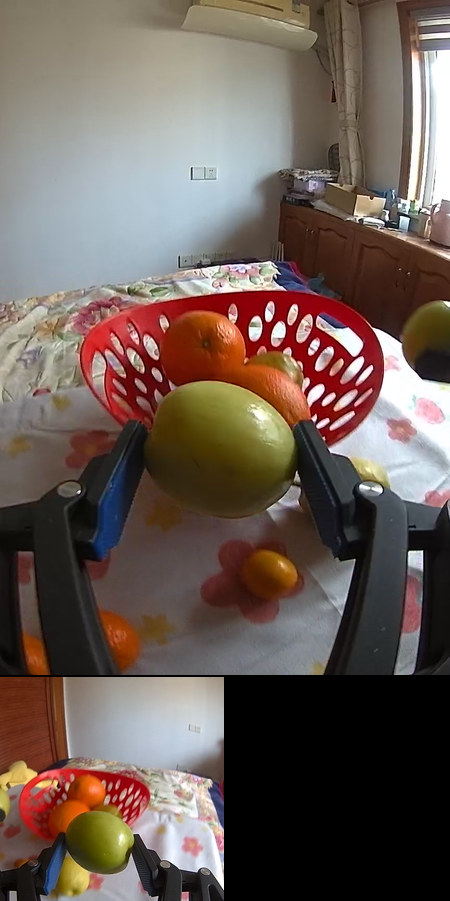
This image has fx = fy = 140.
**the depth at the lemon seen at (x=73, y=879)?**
0.15 metres

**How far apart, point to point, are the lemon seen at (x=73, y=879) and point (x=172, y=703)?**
2.00 metres

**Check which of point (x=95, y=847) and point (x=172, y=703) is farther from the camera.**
point (x=172, y=703)

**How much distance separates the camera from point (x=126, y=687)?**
1.58 metres

